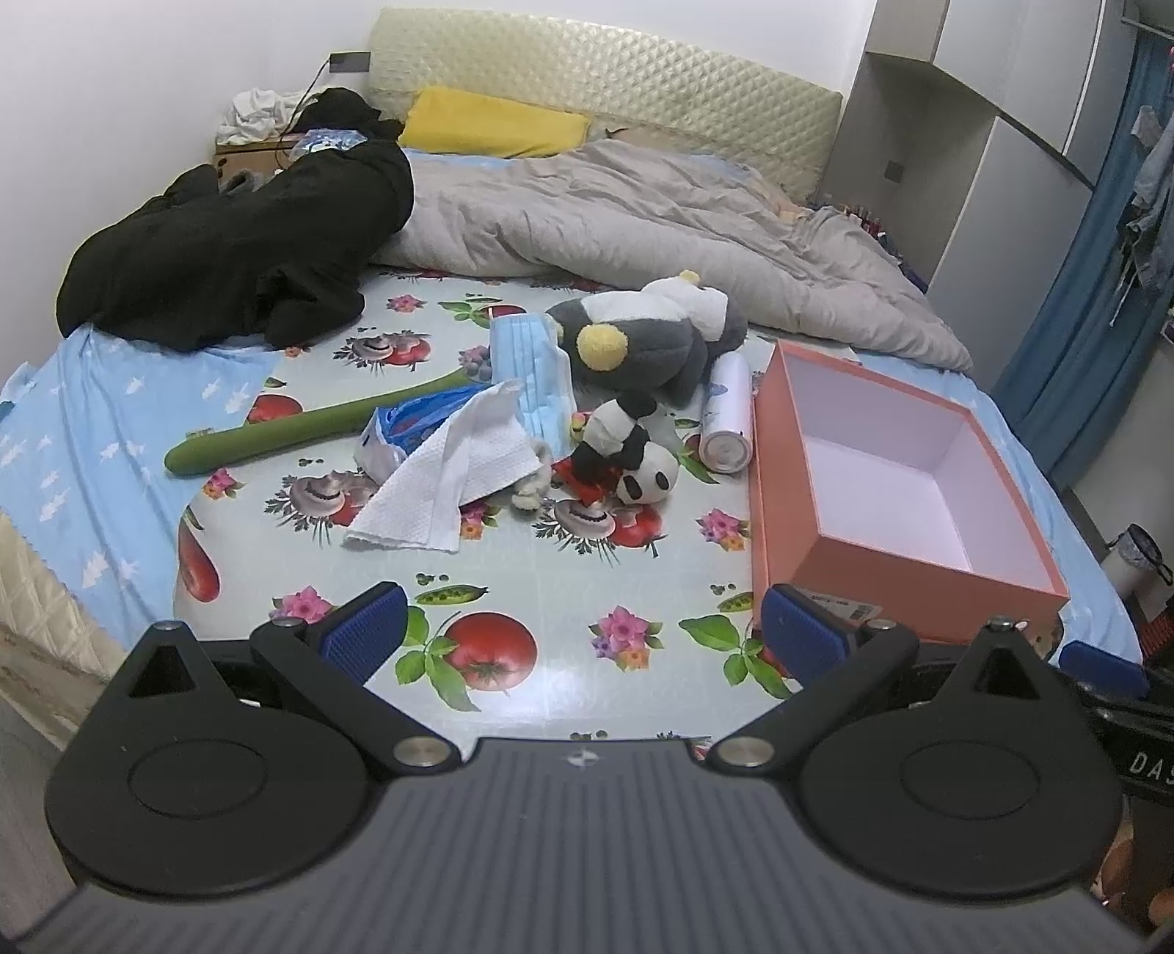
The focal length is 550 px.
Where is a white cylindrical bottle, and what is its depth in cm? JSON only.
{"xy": [727, 419], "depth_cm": 61.1}
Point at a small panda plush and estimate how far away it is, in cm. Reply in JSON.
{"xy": [632, 456], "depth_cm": 53.3}
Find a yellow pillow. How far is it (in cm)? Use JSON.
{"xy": [492, 122], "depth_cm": 165.7}
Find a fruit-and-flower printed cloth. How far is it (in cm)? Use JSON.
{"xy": [544, 580], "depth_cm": 46.3}
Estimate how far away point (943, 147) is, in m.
1.646
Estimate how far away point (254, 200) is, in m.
0.617
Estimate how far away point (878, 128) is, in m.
1.805
